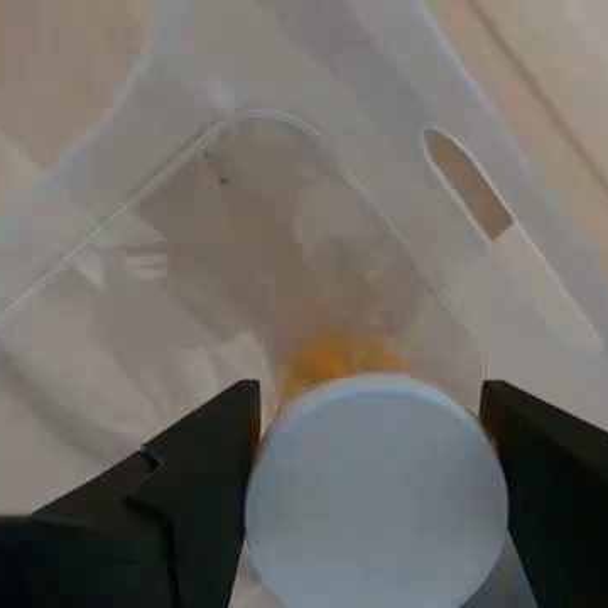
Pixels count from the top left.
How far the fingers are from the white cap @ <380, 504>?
It measures 0.026 meters.
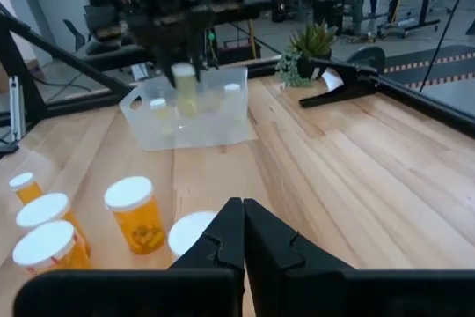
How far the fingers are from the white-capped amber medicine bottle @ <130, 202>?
It measures 0.168 meters.
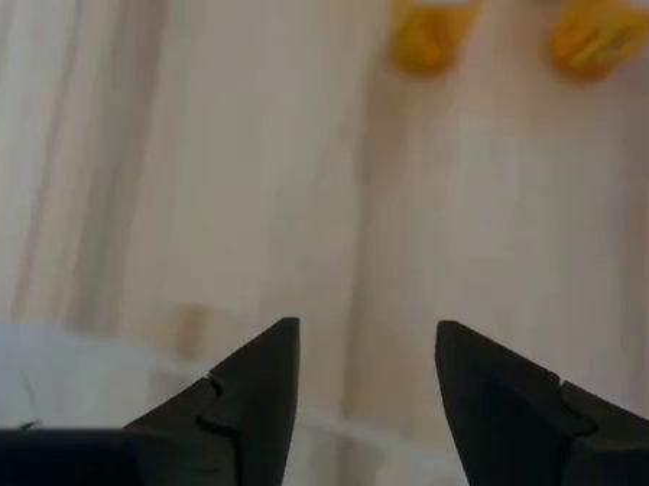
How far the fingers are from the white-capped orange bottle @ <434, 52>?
It measures 0.174 meters.
